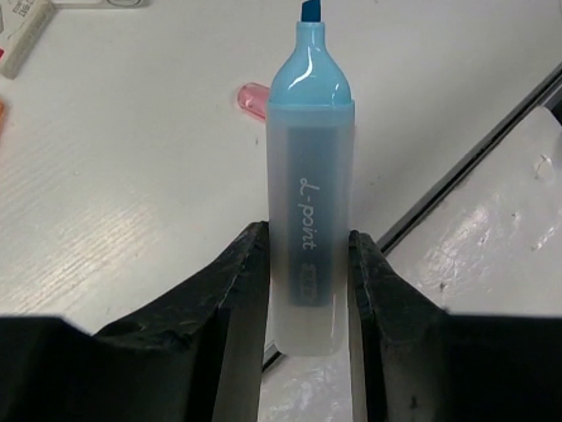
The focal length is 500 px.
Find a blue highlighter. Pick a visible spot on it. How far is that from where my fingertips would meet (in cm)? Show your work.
Where the fingertips would meet: at (309, 241), depth ≈ 14.9 cm
Blue highlighter: at (311, 105), depth ≈ 12.5 cm
Ahead = object depth - fingertip depth = 12.5 - 14.9 = -2.4 cm
Right of the fingertips ≈ 0.1 cm
Down from the fingertips ≈ -3.7 cm
Distance = √(ahead² + right² + down²) = √((-2.4)² + 0.1² + (-3.7)²) = 4.4 cm
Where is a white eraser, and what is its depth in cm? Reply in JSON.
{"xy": [3, 32], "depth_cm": 29.2}
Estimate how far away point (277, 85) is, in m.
0.128
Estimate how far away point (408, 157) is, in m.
0.374
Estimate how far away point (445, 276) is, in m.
0.366
